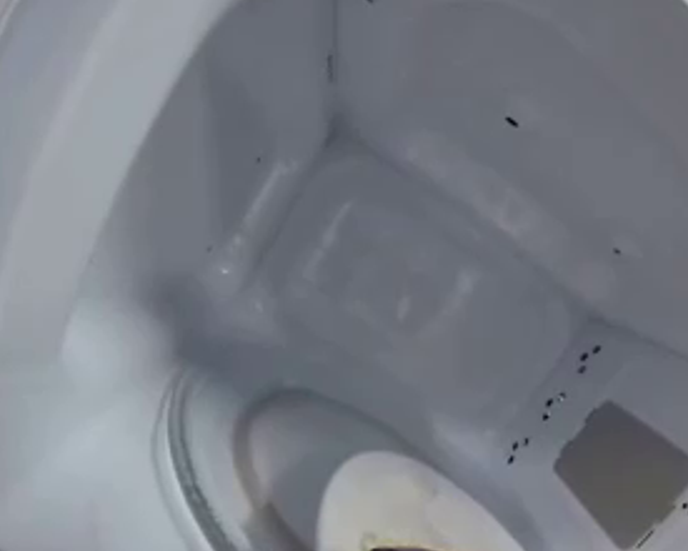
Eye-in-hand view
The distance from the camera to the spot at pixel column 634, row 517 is 16.2 centimeters.
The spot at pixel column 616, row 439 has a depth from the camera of 21.4 centimeters.
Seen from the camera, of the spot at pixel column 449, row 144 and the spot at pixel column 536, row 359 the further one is the spot at pixel column 536, row 359.
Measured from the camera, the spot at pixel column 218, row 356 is 21.9 centimeters away.
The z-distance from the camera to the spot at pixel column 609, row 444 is 21.6 centimeters.
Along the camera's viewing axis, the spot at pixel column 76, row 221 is 6.7 centimeters out.
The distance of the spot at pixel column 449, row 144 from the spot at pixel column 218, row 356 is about 19.0 centimeters.
